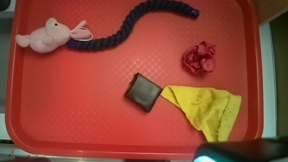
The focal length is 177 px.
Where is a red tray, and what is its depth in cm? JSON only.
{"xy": [72, 122], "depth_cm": 26.7}
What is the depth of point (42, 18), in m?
0.279
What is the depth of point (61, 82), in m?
0.272
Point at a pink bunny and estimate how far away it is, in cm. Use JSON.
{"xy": [50, 34], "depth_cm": 25.0}
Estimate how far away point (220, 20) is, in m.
0.280
